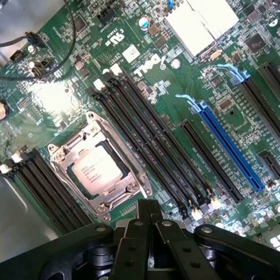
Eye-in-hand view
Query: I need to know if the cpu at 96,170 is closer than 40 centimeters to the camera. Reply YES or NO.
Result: YES
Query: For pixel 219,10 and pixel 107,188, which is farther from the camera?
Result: pixel 107,188
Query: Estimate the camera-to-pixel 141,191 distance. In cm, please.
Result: 23.0 centimeters
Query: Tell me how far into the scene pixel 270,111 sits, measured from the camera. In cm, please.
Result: 19.4 centimeters
